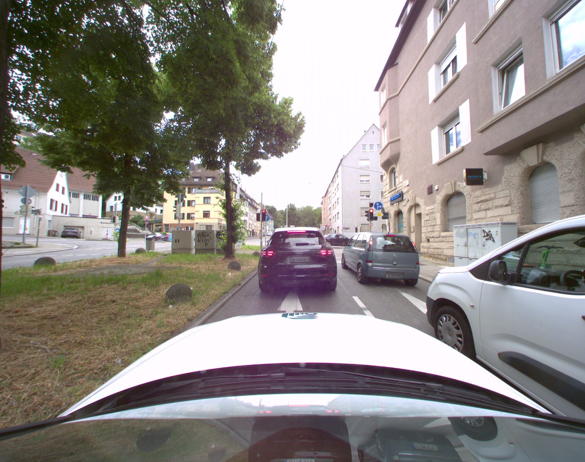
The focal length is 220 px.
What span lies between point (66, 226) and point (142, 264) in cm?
3889

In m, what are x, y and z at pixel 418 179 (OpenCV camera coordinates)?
(7.07, -2.86, 12.68)

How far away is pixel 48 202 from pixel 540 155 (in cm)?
4964

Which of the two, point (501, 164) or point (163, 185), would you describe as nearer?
point (501, 164)

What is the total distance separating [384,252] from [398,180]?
10850 millimetres

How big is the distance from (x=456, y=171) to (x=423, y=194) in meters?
2.70

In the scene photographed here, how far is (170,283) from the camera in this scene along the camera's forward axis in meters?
5.37

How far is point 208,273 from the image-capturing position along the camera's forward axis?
22.4 ft

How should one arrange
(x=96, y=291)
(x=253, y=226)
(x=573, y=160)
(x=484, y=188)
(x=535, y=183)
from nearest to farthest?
1. (x=96, y=291)
2. (x=573, y=160)
3. (x=535, y=183)
4. (x=484, y=188)
5. (x=253, y=226)

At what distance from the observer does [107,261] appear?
29.8 ft

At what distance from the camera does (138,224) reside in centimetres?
5597

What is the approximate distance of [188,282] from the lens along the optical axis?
18.5ft

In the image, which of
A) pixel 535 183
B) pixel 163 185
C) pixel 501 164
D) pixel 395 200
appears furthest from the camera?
pixel 395 200

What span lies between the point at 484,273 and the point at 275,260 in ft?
12.3

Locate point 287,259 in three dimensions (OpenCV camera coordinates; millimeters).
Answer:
(-212, 671, 5024)

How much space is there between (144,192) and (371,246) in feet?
29.7

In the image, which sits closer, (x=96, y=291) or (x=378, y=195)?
(x=96, y=291)

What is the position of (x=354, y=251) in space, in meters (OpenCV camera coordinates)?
(1.96, 0.73, 7.37)

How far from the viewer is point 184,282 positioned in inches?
216

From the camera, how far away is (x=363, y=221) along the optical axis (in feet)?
118

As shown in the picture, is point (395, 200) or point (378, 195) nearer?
point (395, 200)

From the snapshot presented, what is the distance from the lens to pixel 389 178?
55.6 feet

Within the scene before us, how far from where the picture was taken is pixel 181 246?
12.6 metres
